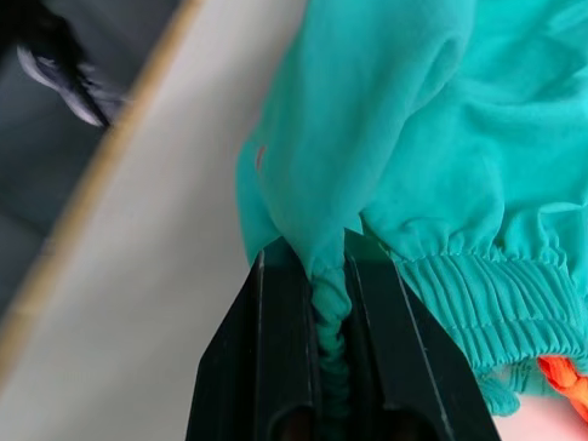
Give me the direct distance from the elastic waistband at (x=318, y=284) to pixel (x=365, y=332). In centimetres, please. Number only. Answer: 1.0
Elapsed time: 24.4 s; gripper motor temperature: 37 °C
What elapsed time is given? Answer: 24.4 s
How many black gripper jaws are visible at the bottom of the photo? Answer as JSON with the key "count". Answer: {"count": 2}
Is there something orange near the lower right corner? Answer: Yes, there is.
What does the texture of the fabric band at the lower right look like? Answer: It is gathered into many small ridges with lines of stitching across them.
